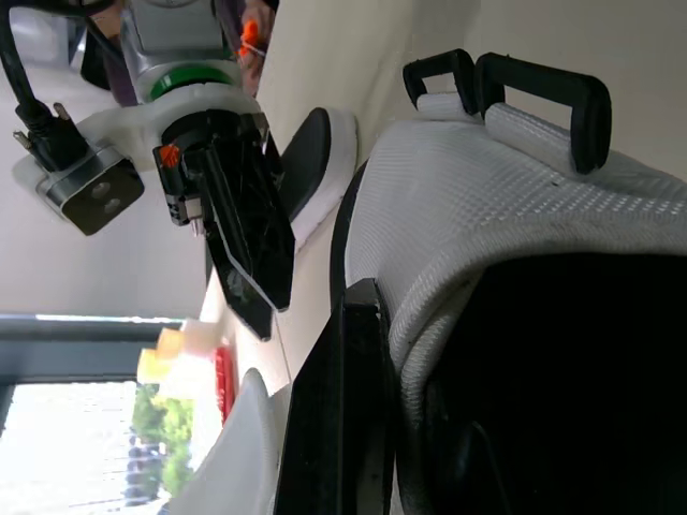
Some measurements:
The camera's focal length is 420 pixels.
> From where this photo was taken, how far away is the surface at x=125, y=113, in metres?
0.200 metres
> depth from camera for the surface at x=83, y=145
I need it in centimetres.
18.9 centimetres
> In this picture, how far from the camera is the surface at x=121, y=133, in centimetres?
19.8 centimetres
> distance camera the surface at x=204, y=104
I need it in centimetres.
19.5 centimetres
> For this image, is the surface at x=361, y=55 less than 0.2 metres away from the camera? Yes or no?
no
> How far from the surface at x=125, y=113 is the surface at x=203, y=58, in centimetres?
4.6 centimetres
